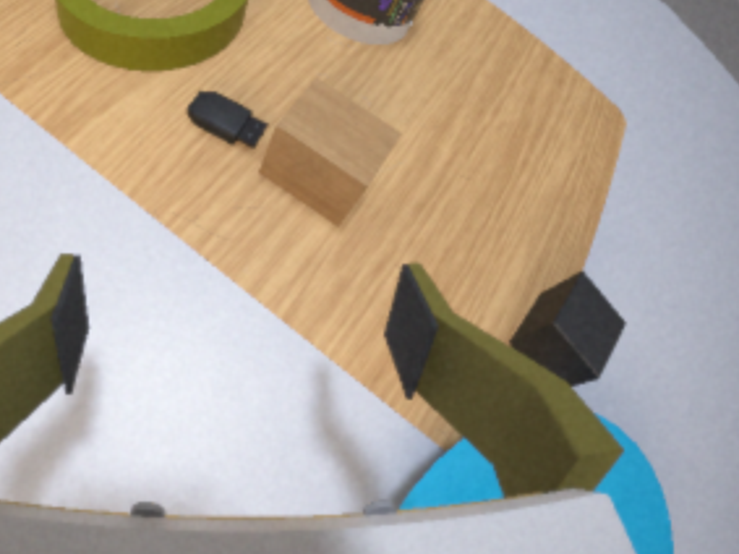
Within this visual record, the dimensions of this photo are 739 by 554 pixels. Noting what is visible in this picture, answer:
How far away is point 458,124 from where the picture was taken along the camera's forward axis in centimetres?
29.1

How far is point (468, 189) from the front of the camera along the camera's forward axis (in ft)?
0.91

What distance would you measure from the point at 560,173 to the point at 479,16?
0.385ft

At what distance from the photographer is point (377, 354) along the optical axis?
229 millimetres

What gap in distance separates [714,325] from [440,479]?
0.24 meters

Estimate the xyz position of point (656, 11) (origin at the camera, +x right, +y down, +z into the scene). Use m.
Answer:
(0.300, -0.243, 0.459)

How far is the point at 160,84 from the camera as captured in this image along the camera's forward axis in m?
0.23

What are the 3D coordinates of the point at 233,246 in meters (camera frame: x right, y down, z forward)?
(-0.055, -0.012, 0.220)

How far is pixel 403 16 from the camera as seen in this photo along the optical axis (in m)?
0.28

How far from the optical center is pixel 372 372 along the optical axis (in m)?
0.23

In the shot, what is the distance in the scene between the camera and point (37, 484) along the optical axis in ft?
0.53

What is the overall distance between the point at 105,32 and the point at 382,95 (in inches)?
5.57

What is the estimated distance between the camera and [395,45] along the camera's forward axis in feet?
0.97

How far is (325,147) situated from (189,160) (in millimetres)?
63
